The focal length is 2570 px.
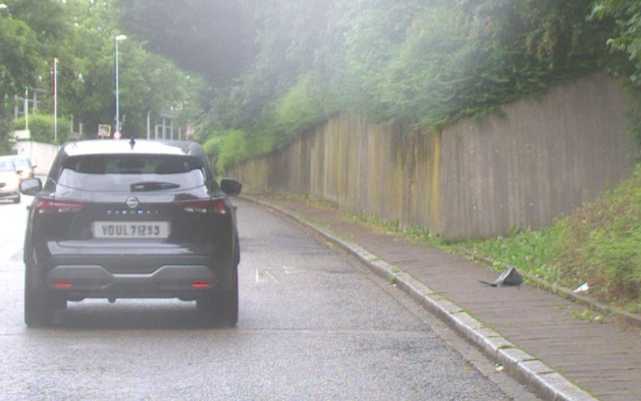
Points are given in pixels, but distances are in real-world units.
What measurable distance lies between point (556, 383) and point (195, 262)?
534cm

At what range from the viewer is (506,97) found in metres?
38.0

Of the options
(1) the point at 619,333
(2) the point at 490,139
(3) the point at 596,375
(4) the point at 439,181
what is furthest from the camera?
(4) the point at 439,181

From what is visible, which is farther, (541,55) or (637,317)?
(541,55)

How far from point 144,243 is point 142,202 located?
1.12ft

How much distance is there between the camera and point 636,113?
3799cm

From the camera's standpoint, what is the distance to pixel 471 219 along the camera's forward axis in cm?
3783

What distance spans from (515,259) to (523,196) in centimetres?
720

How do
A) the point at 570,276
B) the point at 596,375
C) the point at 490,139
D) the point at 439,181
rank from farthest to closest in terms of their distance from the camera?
the point at 439,181, the point at 490,139, the point at 570,276, the point at 596,375

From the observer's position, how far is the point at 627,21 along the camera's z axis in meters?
34.0

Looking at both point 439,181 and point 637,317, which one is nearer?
point 637,317

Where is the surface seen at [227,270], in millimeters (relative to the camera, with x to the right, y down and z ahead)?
(-756, 562, 20793)

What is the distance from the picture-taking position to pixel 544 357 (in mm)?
17654

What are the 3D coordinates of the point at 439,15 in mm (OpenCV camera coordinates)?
(1911, -2951, 41255)

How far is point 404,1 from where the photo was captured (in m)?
42.9

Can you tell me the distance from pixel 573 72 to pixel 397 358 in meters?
19.7

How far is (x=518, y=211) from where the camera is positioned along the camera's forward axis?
1491 inches

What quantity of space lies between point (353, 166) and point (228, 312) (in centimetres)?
4470

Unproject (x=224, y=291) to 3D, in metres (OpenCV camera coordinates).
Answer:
(-0.78, 0.73, 20.85)

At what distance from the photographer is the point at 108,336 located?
20811mm

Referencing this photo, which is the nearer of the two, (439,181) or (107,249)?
(107,249)

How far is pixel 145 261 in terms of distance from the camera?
20741 millimetres

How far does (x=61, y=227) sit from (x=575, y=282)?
630 centimetres
